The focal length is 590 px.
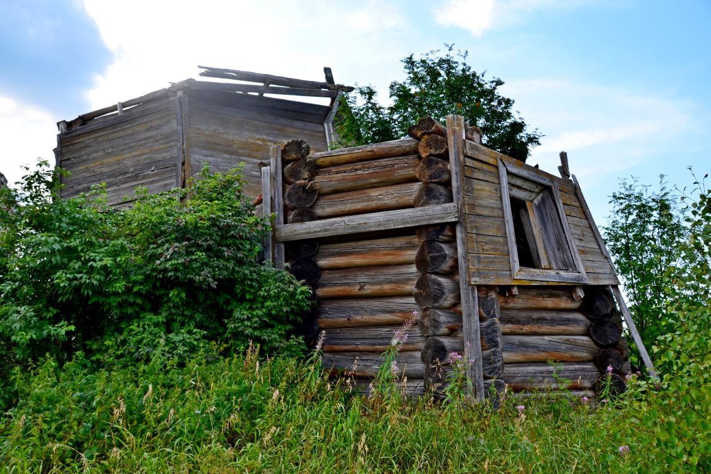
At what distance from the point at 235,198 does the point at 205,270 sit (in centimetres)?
158

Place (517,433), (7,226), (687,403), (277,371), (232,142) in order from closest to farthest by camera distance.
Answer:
(687,403), (517,433), (277,371), (7,226), (232,142)

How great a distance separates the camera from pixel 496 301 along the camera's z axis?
7930 mm

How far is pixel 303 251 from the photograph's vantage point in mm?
8828

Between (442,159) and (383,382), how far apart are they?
125 inches

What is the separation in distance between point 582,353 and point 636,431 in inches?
201

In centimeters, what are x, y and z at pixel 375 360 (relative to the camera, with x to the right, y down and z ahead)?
(28, 171, 810)

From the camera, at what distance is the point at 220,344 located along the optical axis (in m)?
7.64

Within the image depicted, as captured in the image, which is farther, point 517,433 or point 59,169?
point 59,169

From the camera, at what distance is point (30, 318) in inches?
282

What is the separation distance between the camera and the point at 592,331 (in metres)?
9.53

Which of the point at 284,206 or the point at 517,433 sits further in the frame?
the point at 284,206

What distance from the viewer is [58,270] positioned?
7559 mm

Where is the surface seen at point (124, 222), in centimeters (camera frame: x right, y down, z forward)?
(-342, -21, 868)

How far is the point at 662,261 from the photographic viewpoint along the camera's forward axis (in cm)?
1230

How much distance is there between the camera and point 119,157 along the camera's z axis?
15.7 m

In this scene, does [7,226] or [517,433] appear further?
[7,226]

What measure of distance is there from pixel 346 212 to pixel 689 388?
5.41 m

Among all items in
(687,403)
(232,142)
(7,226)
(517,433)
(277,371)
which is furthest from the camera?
(232,142)

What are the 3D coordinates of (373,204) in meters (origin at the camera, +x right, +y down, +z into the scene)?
(0.26, -0.47, 8.41)

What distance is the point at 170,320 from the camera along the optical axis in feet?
25.5

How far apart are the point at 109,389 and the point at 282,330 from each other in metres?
2.76

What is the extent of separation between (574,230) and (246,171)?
334 inches
